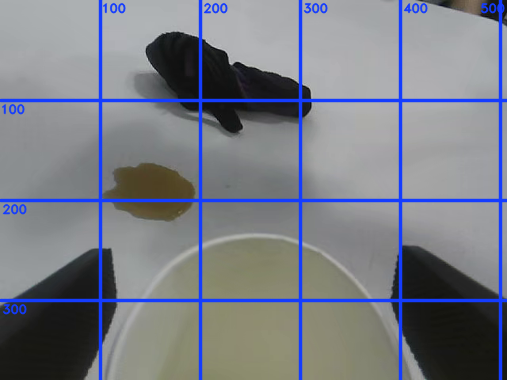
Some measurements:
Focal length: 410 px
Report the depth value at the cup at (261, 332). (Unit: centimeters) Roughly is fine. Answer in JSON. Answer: {"value_cm": 15}
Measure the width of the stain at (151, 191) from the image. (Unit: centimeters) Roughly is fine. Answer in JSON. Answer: {"value_cm": 5}
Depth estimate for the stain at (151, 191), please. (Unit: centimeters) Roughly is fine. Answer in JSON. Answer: {"value_cm": 22}
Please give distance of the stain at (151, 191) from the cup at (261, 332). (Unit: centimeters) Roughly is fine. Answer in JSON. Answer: {"value_cm": 10}
